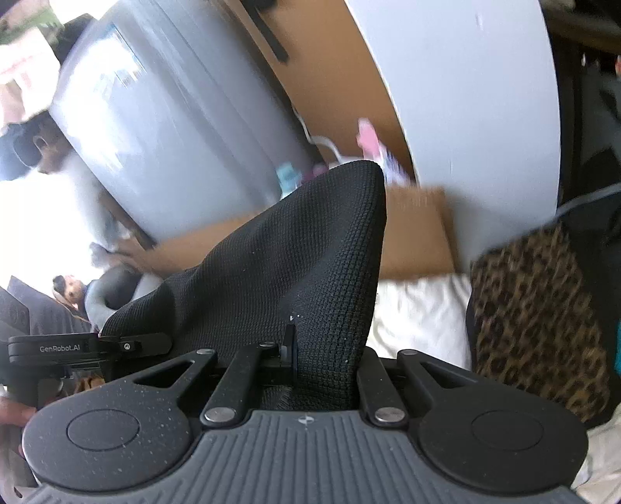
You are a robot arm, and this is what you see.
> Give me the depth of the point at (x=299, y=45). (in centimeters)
48.6
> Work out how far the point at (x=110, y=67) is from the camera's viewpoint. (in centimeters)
35.8
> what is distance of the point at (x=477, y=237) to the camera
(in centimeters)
42.0
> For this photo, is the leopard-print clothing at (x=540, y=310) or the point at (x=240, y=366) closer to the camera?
point at (x=240, y=366)
